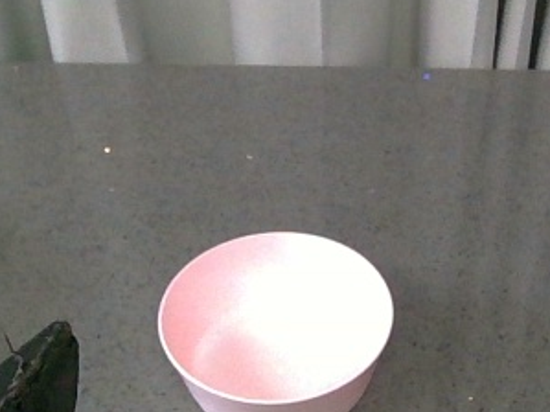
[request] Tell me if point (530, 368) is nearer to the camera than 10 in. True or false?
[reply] False
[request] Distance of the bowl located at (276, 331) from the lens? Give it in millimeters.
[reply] 429 mm
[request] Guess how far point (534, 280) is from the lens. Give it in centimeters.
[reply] 45.9 cm
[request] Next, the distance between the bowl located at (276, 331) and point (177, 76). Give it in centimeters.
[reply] 36.9 cm
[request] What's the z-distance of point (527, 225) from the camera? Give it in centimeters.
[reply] 50.6 cm
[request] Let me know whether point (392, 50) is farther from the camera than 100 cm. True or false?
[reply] False
